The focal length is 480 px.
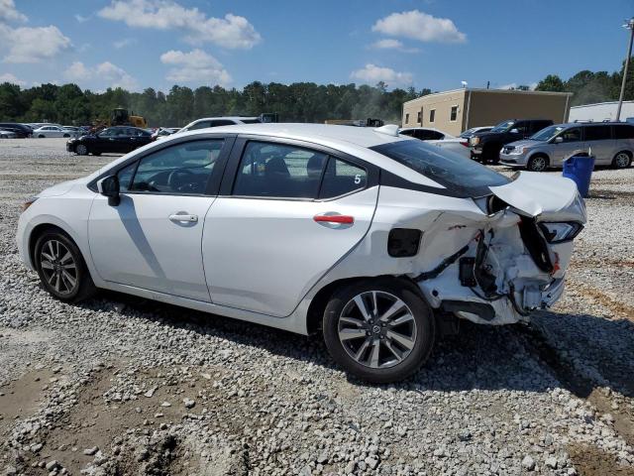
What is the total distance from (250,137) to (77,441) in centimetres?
225

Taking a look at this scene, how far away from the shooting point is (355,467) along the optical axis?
2.49m

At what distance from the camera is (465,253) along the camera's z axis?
3098 mm

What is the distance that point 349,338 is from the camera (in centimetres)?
322

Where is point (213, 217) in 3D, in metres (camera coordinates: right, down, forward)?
(-0.75, -0.15, 3.47)

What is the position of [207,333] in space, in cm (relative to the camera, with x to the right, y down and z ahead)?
(-90, 78, 393)

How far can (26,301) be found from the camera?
4500 millimetres

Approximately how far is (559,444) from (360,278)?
1.47 metres

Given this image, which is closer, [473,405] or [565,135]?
[473,405]

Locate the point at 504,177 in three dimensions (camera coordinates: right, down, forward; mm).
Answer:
(1471, -477, 3768)

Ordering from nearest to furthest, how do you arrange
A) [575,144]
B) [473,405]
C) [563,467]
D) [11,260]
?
[563,467]
[473,405]
[11,260]
[575,144]

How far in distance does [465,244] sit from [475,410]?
103 cm

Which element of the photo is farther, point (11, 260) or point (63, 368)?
point (11, 260)

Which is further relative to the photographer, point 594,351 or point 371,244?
point 594,351

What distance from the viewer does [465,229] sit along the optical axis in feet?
9.99

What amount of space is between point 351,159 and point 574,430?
212cm

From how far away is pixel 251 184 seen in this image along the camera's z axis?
349 cm

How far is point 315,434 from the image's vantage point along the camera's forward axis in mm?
2740

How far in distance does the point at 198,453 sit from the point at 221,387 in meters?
0.63

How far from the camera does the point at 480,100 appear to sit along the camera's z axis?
4119 centimetres

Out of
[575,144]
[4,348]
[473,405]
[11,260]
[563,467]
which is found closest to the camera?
[563,467]

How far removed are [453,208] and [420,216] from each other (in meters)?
0.20

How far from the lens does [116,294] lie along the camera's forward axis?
4656 mm
